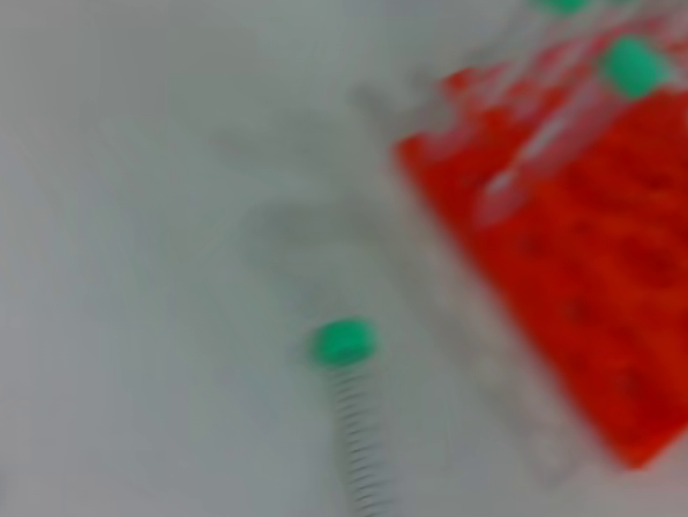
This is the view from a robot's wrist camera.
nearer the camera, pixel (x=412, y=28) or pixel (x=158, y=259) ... Pixel (x=158, y=259).
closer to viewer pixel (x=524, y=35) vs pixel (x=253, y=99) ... Pixel (x=524, y=35).
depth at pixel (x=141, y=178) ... 0.33 metres.
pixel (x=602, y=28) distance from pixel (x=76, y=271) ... 0.22 metres.
